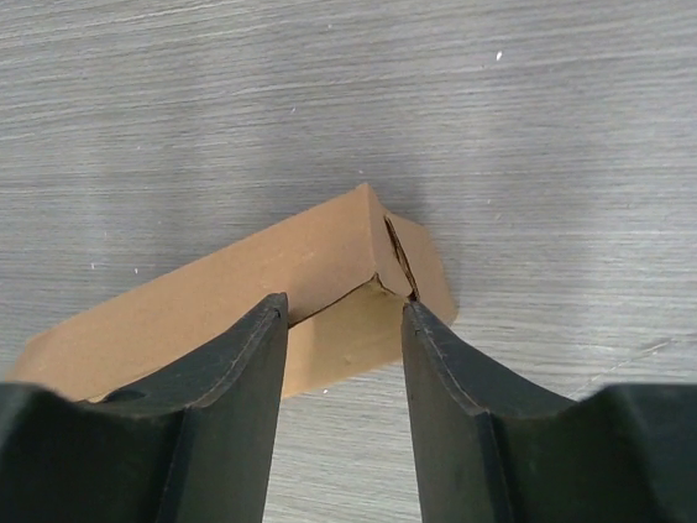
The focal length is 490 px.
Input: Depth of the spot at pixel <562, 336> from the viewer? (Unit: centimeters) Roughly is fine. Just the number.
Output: 24
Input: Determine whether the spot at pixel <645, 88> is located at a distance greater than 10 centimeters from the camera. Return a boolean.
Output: true
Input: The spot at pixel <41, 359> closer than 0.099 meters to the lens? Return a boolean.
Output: false
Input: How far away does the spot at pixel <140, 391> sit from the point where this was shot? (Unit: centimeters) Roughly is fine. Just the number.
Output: 8
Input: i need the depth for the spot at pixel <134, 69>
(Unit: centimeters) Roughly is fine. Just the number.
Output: 30
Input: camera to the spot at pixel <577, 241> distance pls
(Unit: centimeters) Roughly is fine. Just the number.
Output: 24
